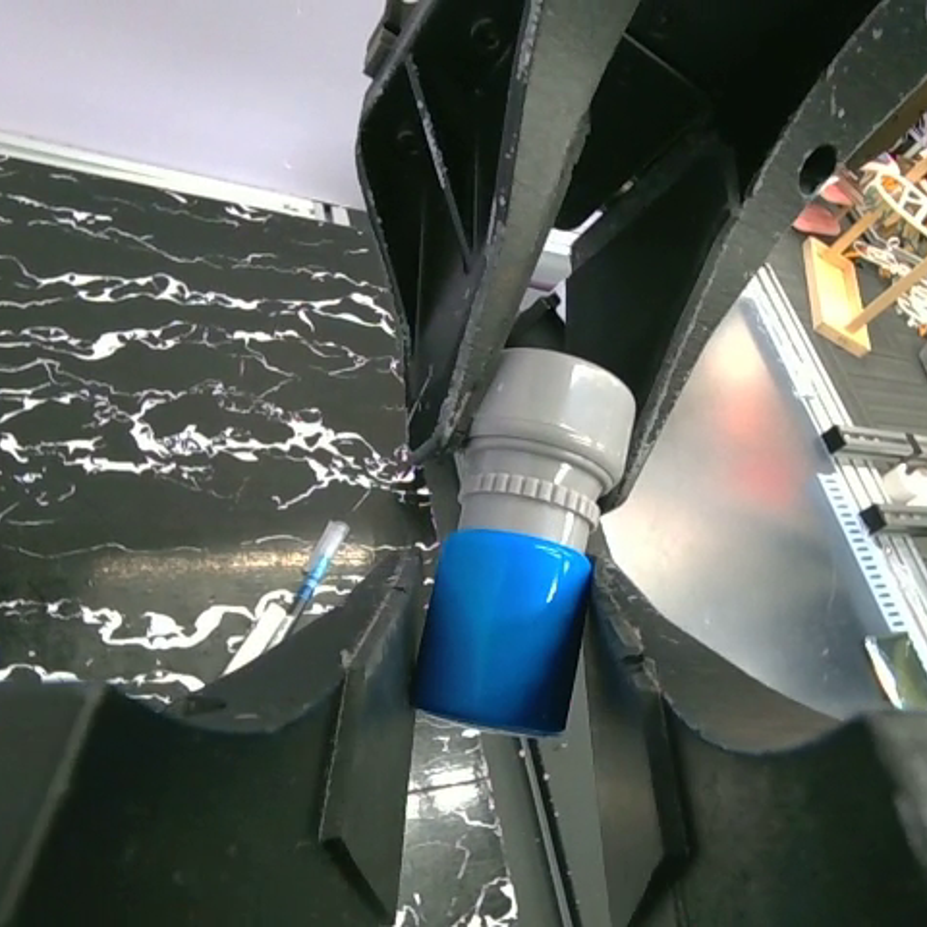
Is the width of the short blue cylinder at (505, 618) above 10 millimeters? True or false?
true
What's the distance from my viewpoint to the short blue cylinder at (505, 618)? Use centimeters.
12.1
